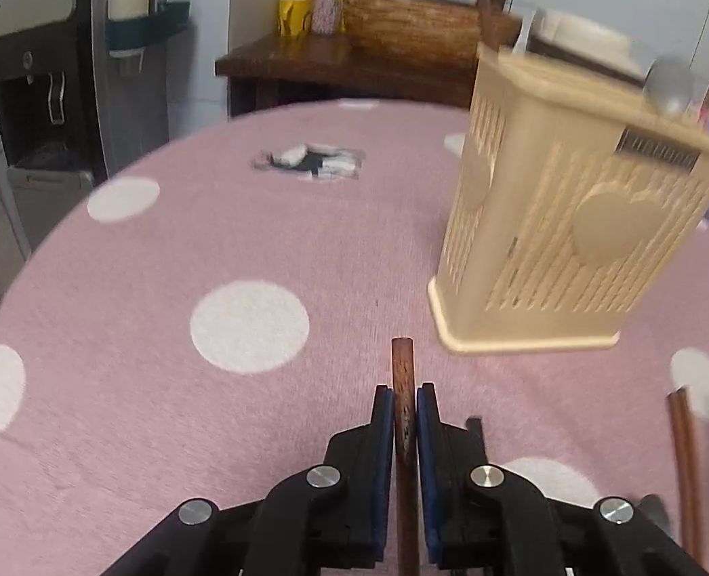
### Does the point at column 688, row 539 or the point at column 155, row 252 sit farther from the camera? Reply in plain English.
Of the point at column 688, row 539 and the point at column 155, row 252, the more distant from the viewpoint is the point at column 155, row 252.

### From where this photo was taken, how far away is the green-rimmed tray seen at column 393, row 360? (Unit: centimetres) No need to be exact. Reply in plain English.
There isn't a green-rimmed tray in this view.

### Locate the beige perforated utensil basket and estimate the distance from the camera (centimetres).
column 573, row 230, 17 cm

### What's the distance from my viewpoint to the reddish-brown chopstick seen at column 404, row 378? (Unit: centimetres) No need to be exact. Reply in plain English.
The distance between the camera and the reddish-brown chopstick seen at column 404, row 378 comes out to 12 cm.

### What's the depth of the round table seen at column 147, row 310 in this frame? (Unit: centimetres) No need to be exact. Reply in plain English.
The photo places the round table seen at column 147, row 310 at a depth of 24 cm.

